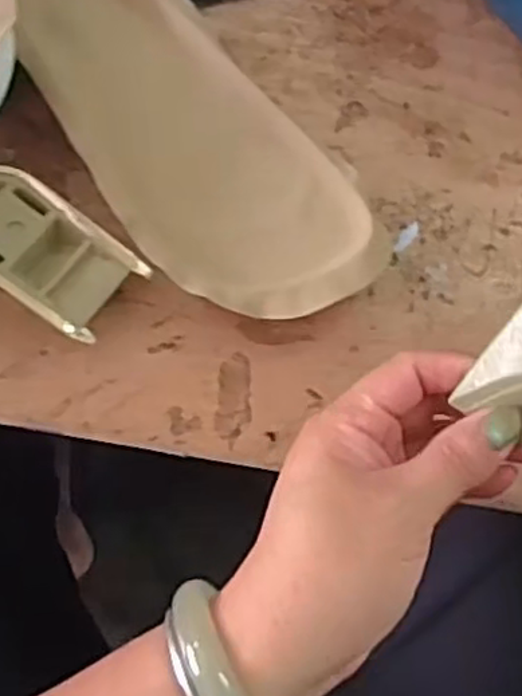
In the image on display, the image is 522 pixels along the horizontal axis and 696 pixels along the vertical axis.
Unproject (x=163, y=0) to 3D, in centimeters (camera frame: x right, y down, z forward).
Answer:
(-5.1, -17.9, 40.6)

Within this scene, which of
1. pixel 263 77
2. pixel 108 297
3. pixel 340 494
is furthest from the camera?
pixel 263 77

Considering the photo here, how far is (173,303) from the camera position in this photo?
0.397 m

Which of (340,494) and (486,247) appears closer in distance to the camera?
(340,494)

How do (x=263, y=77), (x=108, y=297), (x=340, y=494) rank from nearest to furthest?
1. (x=340, y=494)
2. (x=108, y=297)
3. (x=263, y=77)

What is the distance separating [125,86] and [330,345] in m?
0.162

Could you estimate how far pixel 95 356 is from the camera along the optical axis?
394 millimetres

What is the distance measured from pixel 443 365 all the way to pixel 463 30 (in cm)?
22.3

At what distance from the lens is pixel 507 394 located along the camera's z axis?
0.296m

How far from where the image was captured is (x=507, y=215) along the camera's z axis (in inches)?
15.89

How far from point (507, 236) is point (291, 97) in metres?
0.136

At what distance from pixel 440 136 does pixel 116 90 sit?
168mm

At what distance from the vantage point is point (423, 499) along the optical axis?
29.0 cm

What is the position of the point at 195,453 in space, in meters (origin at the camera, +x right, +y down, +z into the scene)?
(-0.029, 0.047, 0.382)

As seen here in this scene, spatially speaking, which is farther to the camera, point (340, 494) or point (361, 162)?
point (361, 162)

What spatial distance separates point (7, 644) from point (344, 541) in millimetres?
425

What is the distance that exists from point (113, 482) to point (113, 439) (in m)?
0.740

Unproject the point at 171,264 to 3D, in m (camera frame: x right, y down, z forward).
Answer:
(-0.040, -0.038, 0.371)

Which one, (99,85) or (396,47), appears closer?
(99,85)

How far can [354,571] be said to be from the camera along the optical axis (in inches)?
10.90

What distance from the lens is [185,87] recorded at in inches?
15.68

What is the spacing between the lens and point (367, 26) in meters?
0.436

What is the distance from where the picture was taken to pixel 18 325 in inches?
15.75
